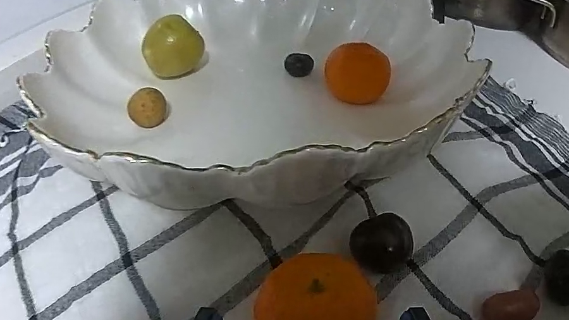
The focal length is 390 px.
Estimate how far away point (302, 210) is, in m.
0.203
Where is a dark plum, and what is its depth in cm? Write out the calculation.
Pixel: (382, 243)
Edges: (350, 251), (413, 237)
Size in the image = √((413 - 350)² + (251 - 237)²) = 65 px
Real size ≈ 3.0 cm
Depth = focal length · real size / size in the image = 390 · 3.0 / 65 = 18.0 cm
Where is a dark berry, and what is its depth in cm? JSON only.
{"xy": [299, 65], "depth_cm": 27.1}
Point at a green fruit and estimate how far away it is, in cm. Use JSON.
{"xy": [173, 46], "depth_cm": 25.0}
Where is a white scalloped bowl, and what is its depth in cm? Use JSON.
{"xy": [379, 160], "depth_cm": 15.2}
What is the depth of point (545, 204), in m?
0.212
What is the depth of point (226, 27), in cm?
30.6
